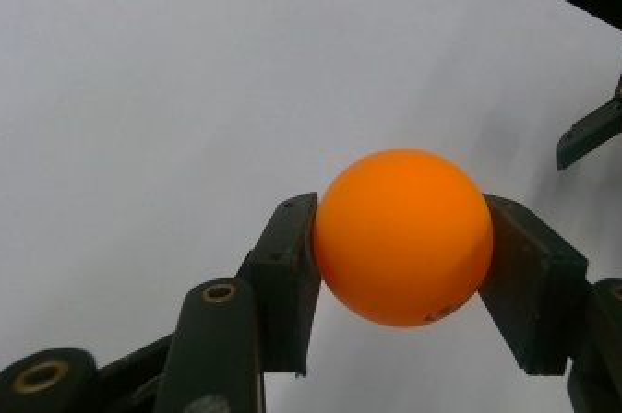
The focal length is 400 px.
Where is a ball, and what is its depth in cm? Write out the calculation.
Pixel: (403, 238)
Edge pixels: (314, 238), (493, 238)
Apparent size = 493 − 314 = 179 px
Actual size ≈ 4.1 cm
Distance from the camera = focal length × actual size ÷ apparent size = 400 × 4.1 ÷ 179 = 9.2 cm
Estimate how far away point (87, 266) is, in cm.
18.1
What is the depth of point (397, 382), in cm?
19.4
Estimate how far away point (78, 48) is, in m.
0.223
